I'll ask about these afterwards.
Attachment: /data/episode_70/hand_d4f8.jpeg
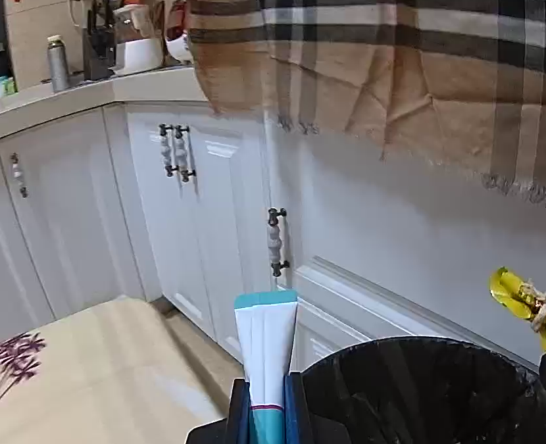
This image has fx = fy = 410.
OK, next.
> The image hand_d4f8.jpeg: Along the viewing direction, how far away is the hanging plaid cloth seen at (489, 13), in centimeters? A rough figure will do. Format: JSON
{"value_cm": 26}
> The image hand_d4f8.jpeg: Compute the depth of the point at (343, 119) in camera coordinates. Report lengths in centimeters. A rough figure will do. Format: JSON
{"value_cm": 40}
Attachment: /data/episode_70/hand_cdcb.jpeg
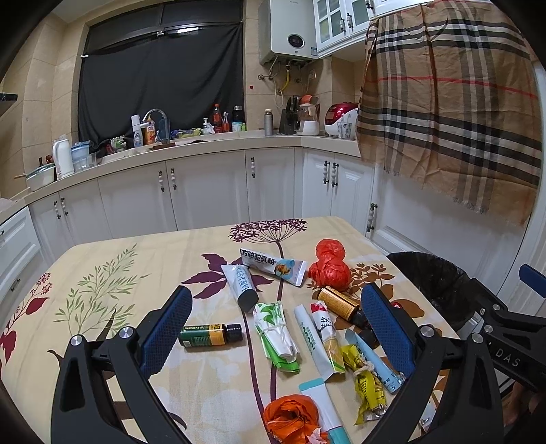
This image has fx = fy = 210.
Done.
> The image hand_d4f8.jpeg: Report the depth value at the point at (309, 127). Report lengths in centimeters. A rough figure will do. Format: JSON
{"value_cm": 45}
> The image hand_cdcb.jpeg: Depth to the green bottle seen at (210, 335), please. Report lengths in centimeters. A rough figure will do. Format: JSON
{"value_cm": 19}
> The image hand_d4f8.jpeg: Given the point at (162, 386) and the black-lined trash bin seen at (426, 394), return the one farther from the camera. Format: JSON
{"value": "black-lined trash bin seen at (426, 394)"}
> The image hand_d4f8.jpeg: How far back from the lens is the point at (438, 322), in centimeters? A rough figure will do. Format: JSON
{"value_cm": 46}
